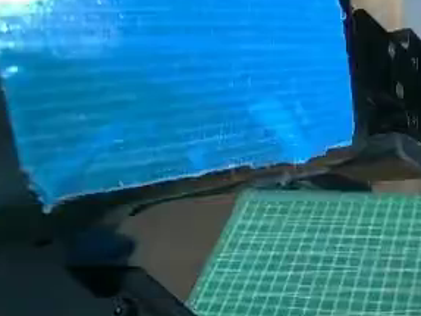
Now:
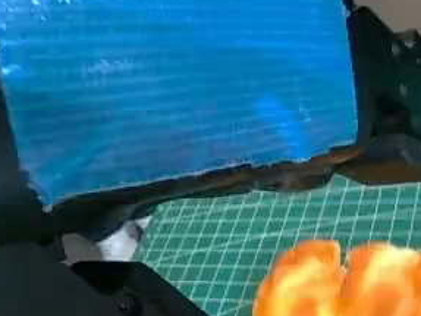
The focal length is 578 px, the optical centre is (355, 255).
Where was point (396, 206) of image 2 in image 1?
[394, 307]
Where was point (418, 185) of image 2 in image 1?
[411, 293]
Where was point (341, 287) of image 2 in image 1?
out of view
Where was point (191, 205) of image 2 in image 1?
[224, 289]
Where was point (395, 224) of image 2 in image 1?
out of view
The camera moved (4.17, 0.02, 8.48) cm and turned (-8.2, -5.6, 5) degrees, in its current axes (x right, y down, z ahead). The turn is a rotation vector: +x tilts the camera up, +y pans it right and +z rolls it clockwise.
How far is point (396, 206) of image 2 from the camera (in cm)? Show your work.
Match in image 1: (394, 307)
Lens distortion: small
Corrected for the turn = (394, 307) rotated by (8.2, 5.6, -5) degrees = (452, 218)
Shift in x = 452 - 396 = 56 px
Pixels from centre = 452 - 355 = 97 px
Depth = (focal length · move right - pixels from centre · move ahead) / shift = (578 · 4.17 - 97 · 8.48) / 56 = (2410.26 - 822.56) / 56 = 1587.7 / 56 = 28.4 cm
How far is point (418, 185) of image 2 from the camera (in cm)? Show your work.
Match in image 1: (411, 293)
Lens distortion: small
Corrected for the turn = (411, 293) rotated by (8.2, 5.6, -5) degrees = (468, 203)
Shift in x = 468 - 418 = 50 px
Pixels from centre = 468 - 355 = 113 px
Depth = (focal length · move right - pixels from centre · move ahead) / shift = (578 · 4.17 - 113 · 8.48) / 50 = (2410.26 - 958.24) / 50 = 1452.02 / 50 = 29.0 cm
